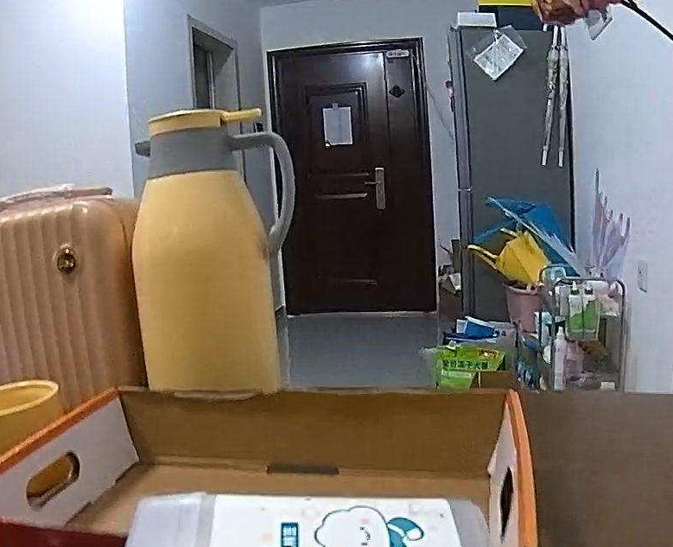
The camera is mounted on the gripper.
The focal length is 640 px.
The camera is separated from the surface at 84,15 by 280.0 cm.
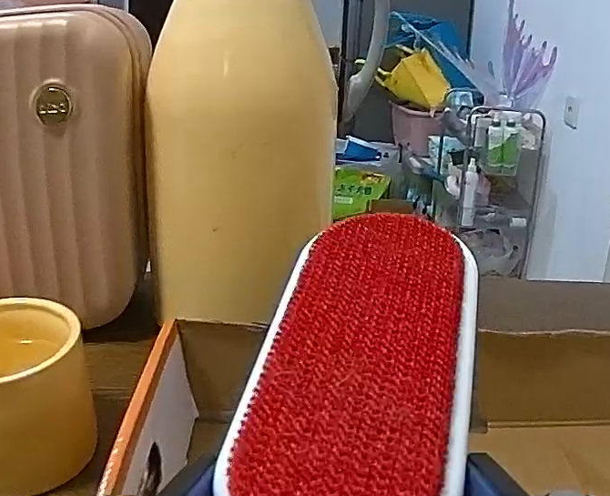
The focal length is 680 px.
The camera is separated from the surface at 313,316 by 17.1 cm.
